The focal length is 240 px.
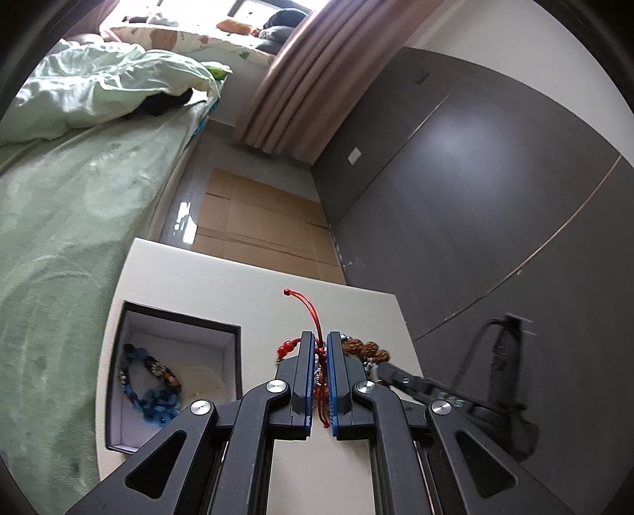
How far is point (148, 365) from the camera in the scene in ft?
0.534

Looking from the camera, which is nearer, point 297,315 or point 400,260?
point 297,315

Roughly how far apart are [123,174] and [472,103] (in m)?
1.079

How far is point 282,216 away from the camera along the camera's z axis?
115.1cm

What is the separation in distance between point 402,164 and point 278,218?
614 millimetres

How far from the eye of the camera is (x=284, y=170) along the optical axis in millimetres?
1445

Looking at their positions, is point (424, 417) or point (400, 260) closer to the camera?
point (424, 417)

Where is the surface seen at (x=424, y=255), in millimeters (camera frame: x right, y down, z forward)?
(359, -69, 774)

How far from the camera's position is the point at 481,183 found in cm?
60.5

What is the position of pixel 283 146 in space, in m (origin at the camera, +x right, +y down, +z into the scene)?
(-0.221, -0.812, 1.378)

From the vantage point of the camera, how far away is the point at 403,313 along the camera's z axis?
2.648ft

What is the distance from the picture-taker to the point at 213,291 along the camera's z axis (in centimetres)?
25.5

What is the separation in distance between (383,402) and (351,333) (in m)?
0.266

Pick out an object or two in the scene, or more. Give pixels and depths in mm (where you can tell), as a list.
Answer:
- table (246, 285): 285 mm
- box (234, 357): 177 mm
- red cord bracelet (320, 349)

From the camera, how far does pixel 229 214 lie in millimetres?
967

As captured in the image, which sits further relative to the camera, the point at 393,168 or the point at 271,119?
the point at 271,119

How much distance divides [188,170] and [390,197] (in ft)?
3.112

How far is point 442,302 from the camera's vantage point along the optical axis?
688 mm
